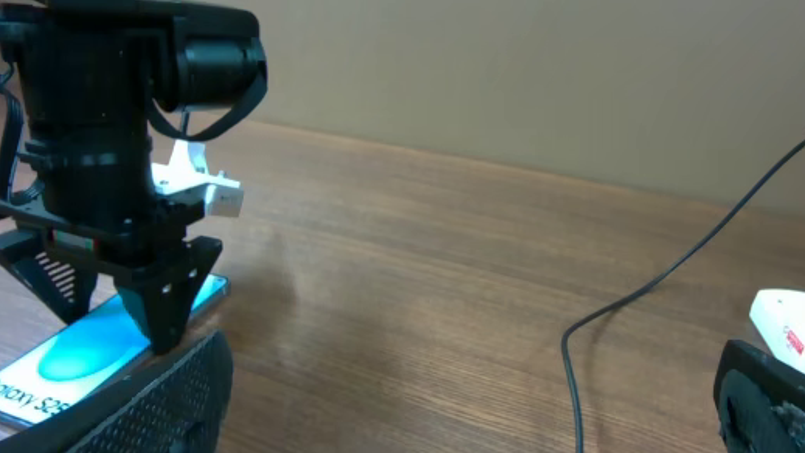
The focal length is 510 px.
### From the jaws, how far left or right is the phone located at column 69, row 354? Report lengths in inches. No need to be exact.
Left 10 inches

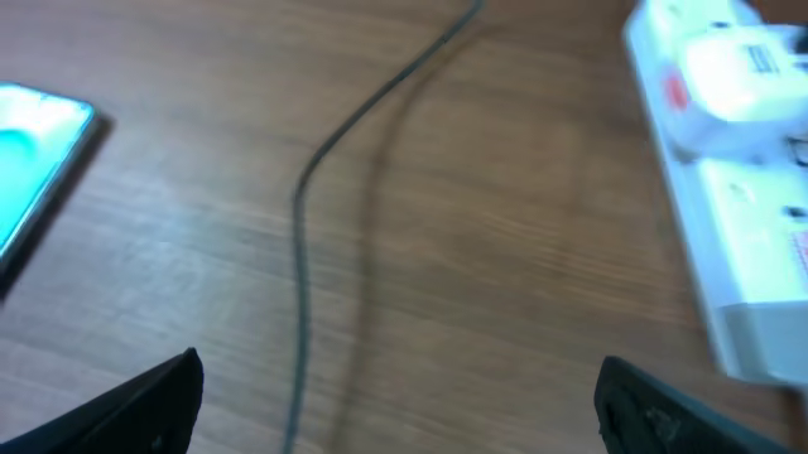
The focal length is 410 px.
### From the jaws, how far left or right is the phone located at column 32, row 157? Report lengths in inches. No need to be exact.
Left 8 inches

